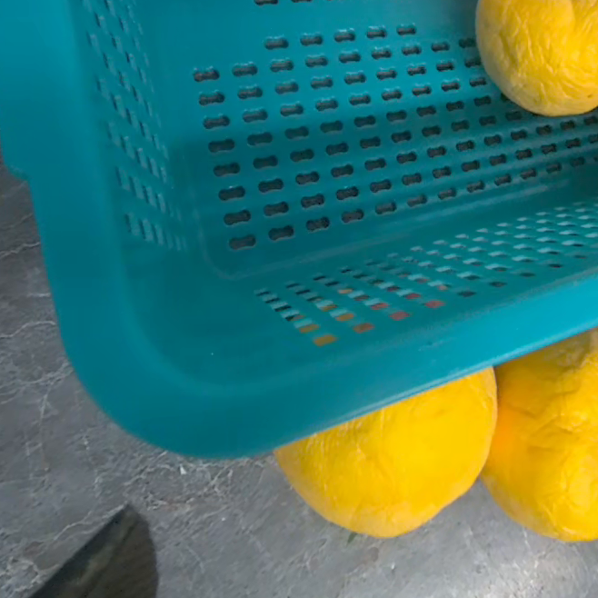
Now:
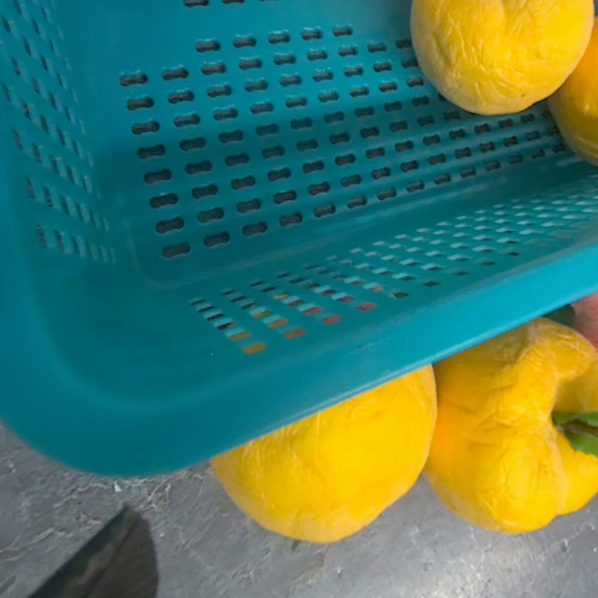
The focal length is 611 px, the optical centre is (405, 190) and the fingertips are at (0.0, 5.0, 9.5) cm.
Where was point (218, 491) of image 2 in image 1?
[278, 480]
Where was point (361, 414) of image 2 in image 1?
[424, 412]
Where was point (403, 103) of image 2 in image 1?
[465, 102]
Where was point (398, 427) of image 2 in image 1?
[459, 427]
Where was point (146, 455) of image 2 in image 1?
[220, 438]
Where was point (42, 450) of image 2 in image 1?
[124, 427]
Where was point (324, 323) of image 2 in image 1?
[392, 319]
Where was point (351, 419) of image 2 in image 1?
[414, 416]
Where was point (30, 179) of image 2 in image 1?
[118, 167]
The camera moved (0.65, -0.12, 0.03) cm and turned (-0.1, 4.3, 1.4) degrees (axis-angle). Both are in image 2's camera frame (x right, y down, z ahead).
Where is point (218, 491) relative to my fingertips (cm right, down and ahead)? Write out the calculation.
Same point in image 1: (278, 480)
Lens distortion: small
Without the rotation = (278, 480) rotated by (0.1, -4.3, -1.4) degrees = (237, 488)
Disparity in x = 237 - 218 = 19 px
Pixels from centre = 237 - 405 = -168 px
Depth = (focal length · move right - pixels from centre · move ahead) / disparity = (611 · 0.65 - (-168) · 0.03) / 19 = (397.15 - (-5.04)) / 19 = 402.19 / 19 = 21.2 cm
Right of the camera ≈ -6.5 cm
Down from the camera ≈ 9.7 cm
From the fingertips = (right, down, depth) - fingertips = (-6.5, 9.7, 21.2) - (0.0, 5.0, 9.5) = (-6.5, 4.7, 11.7) cm
Is that point where the fingertips would close? no
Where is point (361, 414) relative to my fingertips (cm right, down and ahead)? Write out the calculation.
Same point in image 1: (424, 412)
Lens distortion: small
Without the rotation = (424, 412) rotated by (0.1, -4.3, -1.4) degrees = (384, 411)
Disparity in x = 384 - 361 = 23 px
Pixels from centre = 384 - 405 = -21 px
Depth = (focal length · move right - pixels from centre · move ahead) / disparity = (611 · 0.65 - (-21) · 0.03) / 23 = (397.15 - (-0.63)) / 23 = 397.78 / 23 = 17.3 cm
Right of the camera ≈ -1.3 cm
Down from the camera ≈ 5.9 cm
From the fingertips = (right, down, depth) - fingertips = (-1.3, 5.9, 17.3) - (0.0, 5.0, 9.5) = (-1.3, 0.9, 7.8) cm
Is that point where the fingertips would close? no
